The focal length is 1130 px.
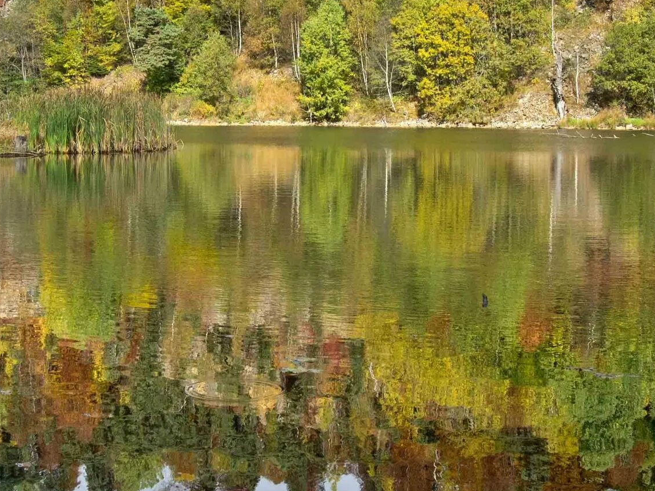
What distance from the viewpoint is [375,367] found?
1122 cm

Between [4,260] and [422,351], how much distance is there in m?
8.76

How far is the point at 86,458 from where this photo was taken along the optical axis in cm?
847

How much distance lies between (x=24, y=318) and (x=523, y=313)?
608cm

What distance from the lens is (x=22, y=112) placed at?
43.2 m

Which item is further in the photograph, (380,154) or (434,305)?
(380,154)

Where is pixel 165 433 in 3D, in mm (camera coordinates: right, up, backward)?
(-1299, -1506, -9062)

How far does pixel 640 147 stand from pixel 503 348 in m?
42.2

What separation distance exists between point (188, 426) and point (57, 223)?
14.5 meters

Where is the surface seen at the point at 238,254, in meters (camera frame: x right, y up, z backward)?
(-1.50, -0.15, -18.81)

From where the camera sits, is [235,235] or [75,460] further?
[235,235]

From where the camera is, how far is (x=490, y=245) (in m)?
20.0

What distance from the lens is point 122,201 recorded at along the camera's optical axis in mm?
27403

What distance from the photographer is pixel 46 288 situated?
51.1ft

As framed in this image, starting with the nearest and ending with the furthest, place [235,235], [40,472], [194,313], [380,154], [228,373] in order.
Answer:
[40,472]
[228,373]
[194,313]
[235,235]
[380,154]

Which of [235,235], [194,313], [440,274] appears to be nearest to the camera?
[194,313]

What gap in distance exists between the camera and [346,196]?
94.9ft

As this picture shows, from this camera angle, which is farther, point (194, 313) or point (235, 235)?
point (235, 235)

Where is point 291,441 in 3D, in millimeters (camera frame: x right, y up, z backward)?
(-292, -1542, -8965)

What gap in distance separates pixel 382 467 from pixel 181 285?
7.85 metres

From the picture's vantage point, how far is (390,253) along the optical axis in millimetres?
19103

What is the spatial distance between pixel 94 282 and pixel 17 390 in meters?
5.91

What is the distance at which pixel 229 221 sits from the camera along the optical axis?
2335 centimetres
